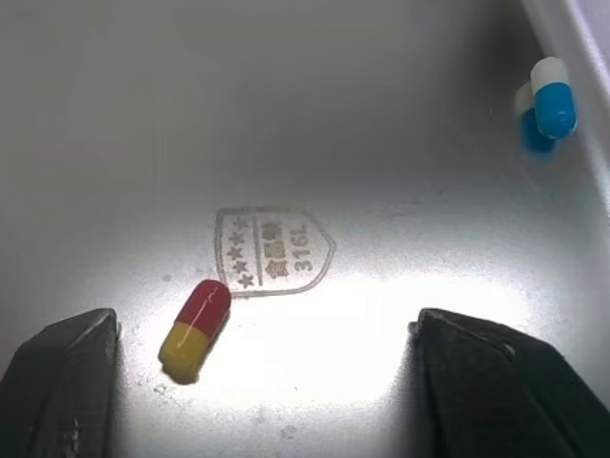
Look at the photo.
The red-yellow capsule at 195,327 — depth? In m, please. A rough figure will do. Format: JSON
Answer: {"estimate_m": 0.10}
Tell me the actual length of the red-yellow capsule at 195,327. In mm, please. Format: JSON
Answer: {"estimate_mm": 20}
